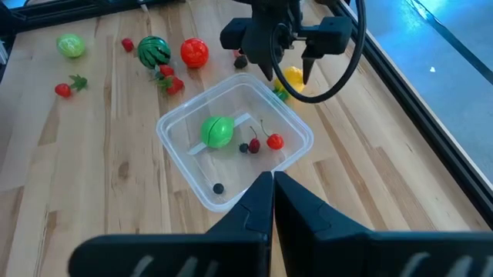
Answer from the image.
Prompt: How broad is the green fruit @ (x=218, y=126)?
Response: 4.9 centimeters

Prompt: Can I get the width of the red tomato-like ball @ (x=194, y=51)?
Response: 5.1 centimeters

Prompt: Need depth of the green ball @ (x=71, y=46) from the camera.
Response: 50.9 centimeters

